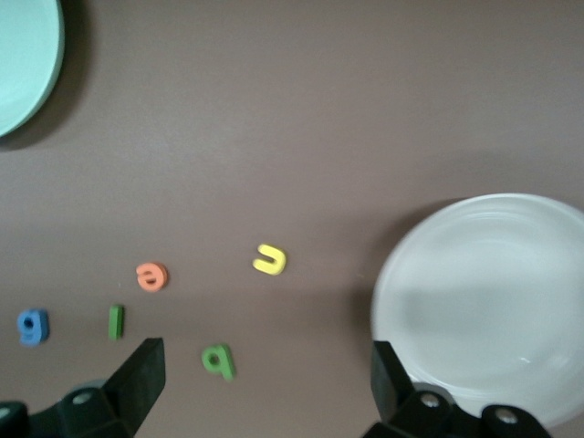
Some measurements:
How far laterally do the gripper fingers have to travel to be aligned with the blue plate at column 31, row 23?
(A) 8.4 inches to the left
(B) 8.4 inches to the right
A
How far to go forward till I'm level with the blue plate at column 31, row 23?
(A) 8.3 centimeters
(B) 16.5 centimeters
B
